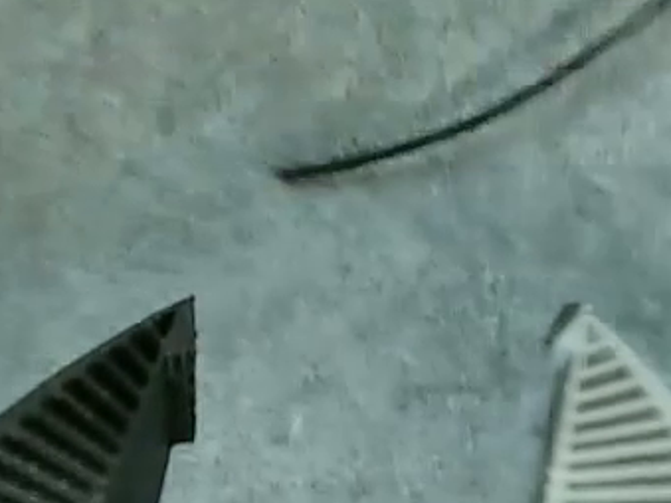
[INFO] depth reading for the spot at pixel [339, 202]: 9.1in
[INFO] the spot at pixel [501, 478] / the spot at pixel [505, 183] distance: 2.8in
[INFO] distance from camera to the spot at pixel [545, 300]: 8.9in
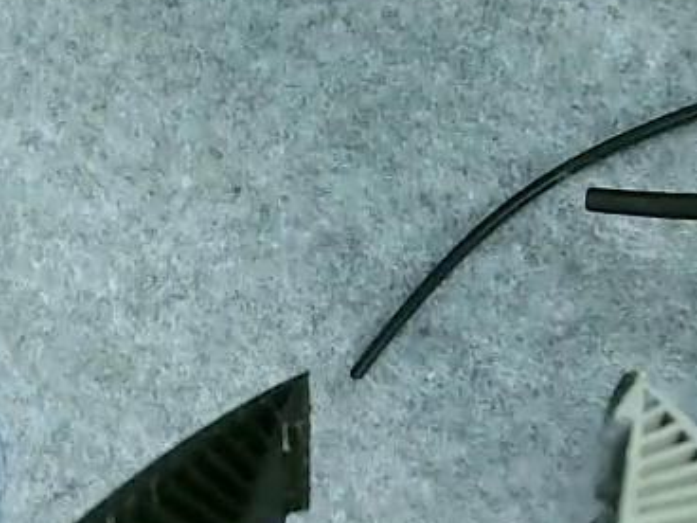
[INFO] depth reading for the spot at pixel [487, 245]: 8.0in
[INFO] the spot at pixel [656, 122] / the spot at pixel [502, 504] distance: 3.7in
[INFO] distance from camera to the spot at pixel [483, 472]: 7.9in
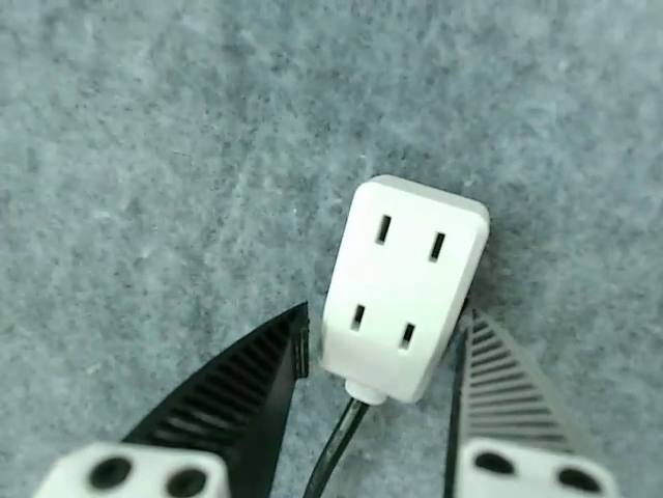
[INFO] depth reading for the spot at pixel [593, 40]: 4.0in
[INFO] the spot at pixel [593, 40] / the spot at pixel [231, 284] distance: 4.2in
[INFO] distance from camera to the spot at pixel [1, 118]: 5.2in
